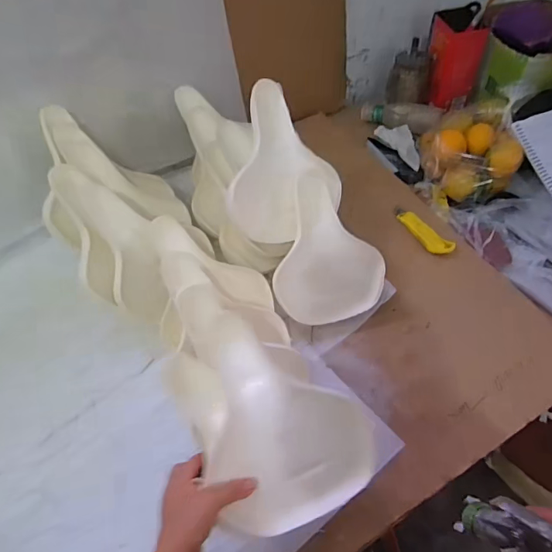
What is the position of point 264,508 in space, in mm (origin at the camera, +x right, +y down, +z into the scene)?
(-11, 263, 462)

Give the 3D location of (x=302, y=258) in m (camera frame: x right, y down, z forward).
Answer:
(0.050, -0.024, 0.747)

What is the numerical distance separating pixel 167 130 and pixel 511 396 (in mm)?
854

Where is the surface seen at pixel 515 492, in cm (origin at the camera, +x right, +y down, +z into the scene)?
(73.1, 66.1, 119.3)

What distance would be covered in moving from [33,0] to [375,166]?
66.5 centimetres

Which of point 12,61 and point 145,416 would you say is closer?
point 145,416

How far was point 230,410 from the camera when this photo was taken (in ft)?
1.581

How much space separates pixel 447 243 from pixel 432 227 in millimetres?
64

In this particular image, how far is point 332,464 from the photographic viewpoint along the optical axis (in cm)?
47.3

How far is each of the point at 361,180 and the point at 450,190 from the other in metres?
0.205

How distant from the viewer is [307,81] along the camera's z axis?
1.090 meters

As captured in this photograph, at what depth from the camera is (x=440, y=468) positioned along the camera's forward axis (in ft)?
2.010

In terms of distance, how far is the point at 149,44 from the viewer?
0.872 meters

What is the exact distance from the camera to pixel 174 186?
1.062 m

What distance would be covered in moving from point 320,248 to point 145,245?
293 millimetres

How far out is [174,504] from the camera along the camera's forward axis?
0.439m

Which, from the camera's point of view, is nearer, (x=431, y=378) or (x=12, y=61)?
(x=431, y=378)

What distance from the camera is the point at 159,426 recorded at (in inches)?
27.09

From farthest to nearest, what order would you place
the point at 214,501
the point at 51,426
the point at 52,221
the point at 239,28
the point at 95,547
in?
1. the point at 239,28
2. the point at 52,221
3. the point at 51,426
4. the point at 95,547
5. the point at 214,501

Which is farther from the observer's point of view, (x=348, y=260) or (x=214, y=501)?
(x=348, y=260)

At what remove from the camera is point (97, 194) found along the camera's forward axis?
738 millimetres

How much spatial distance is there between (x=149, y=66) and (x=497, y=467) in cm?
140.7

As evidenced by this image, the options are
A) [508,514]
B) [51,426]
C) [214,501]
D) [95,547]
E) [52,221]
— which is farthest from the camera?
[52,221]
